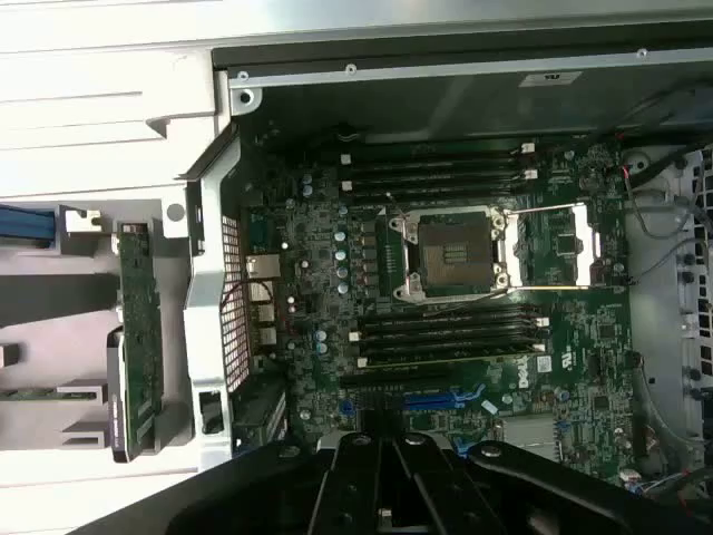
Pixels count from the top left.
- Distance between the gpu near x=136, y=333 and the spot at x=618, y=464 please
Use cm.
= 39.3
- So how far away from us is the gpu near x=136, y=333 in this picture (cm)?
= 30.1
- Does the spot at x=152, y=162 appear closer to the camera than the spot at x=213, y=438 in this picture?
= No.
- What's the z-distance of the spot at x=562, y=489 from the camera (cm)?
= 8.7
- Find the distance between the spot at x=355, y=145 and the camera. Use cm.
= 34.1
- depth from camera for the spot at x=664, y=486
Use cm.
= 33.1
